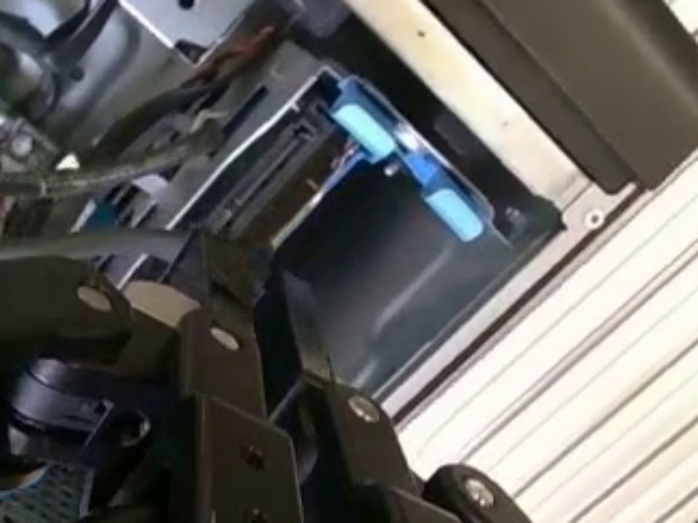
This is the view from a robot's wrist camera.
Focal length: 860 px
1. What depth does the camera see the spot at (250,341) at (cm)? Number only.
12.1
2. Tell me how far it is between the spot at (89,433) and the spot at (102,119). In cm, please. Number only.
24.9
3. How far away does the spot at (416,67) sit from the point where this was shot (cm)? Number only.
18.8
